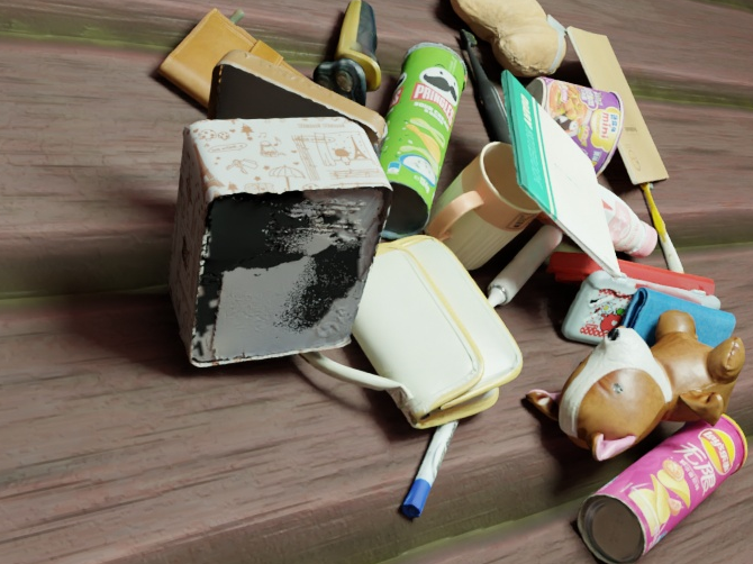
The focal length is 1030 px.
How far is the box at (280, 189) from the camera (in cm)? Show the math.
Opposite edges: (252, 53), (252, 361)
Actual span across the view ≈ 23.0 cm
Apparent span = 361 - 53 = 308 px
Distance = focal length × actual span / apparent span = 1030 × 23.0 / 308 = 76.9 cm
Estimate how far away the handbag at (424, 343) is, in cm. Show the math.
Opposite edges: (369, 269), (519, 374)
Actual span across the view ≈ 15.4 cm
Apparent span = √((519 - 369)² + (374 - 269)²) = 183 px
Distance = focal length × actual span / apparent span = 1030 × 15.4 / 183 = 86.7 cm
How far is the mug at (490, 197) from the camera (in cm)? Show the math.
Opposite edges: (509, 144), (428, 234)
Actual span across the view ≈ 11.7 cm
Apparent span = √((509 - 428)² + (234 - 144)²) = 121 px
Distance = focal length × actual span / apparent span = 1030 × 11.7 / 121 = 99.6 cm
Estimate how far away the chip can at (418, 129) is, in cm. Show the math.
Opposite edges: (441, 43), (387, 240)
Actual span across the view ≈ 20.3 cm
Apparent span = √((441 - 387)² + (240 - 43)²) = 204 px
Distance = focal length × actual span / apparent span = 1030 × 20.3 / 204 = 102.5 cm
